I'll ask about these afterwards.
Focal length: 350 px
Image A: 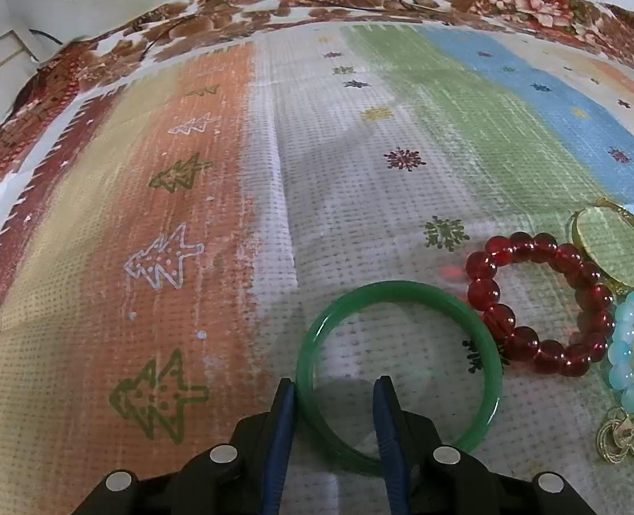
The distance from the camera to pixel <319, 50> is 36 cm.
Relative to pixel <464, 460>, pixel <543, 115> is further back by 17 cm.
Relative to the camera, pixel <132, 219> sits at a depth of 18 cm.
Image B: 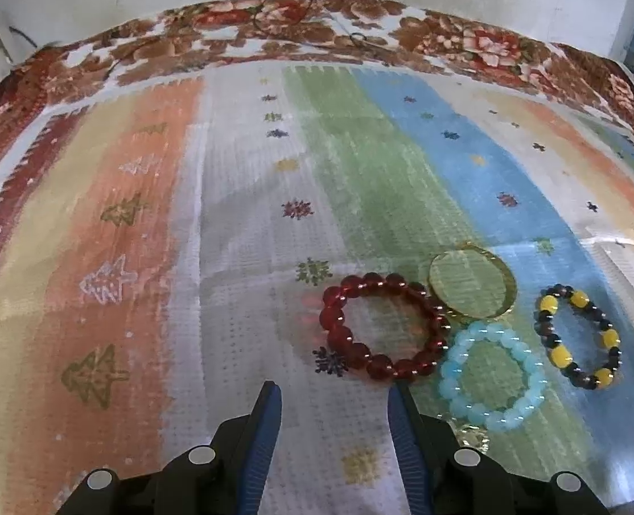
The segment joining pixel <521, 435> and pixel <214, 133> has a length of 36 cm.
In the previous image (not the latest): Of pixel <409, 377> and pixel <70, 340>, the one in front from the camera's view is pixel <409, 377>.
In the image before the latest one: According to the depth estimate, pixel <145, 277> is 15 cm from the camera.
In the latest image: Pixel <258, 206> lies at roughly 25 cm from the camera.
